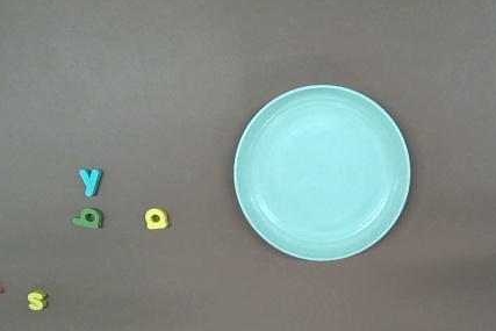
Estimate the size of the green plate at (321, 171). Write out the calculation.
Actual size ~ 19.9 cm
Edges: (234, 173), (410, 173)
Size in the image = 410 - 234 = 176 px
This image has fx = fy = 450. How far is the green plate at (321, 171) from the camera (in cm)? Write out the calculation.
Depth = focal length * actual size / size in the image = 450 * 19.9 / 176 = 50.9 cm
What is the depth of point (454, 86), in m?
0.500
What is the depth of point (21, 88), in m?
0.524
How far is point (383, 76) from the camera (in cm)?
50.2
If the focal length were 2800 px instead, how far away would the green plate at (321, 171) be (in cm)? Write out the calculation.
Depth = focal length * actual size / size in the image = 2800 * 19.9 / 176 = 316.6 cm
